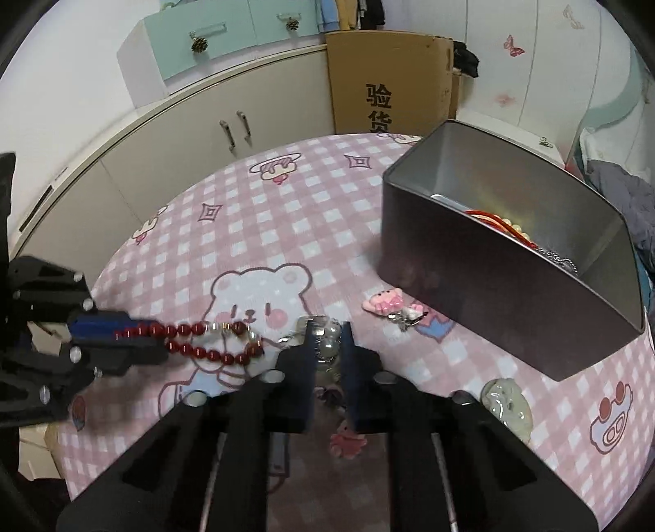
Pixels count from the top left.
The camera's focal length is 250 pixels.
the surface at (421, 260) depth (from camera) - 4.4 in
camera range to the surface at (172, 166) - 20.9 in
depth to the surface at (323, 107) - 35.6 in
distance camera to the surface at (161, 249) - 7.2 in
depth reading for the surface at (272, 102) - 27.5 in
camera range to the surface at (514, 422) - 3.3 in
camera range to the surface at (307, 288) - 5.8 in
the surface at (514, 422) distance from the surface at (307, 288) - 5.6 in
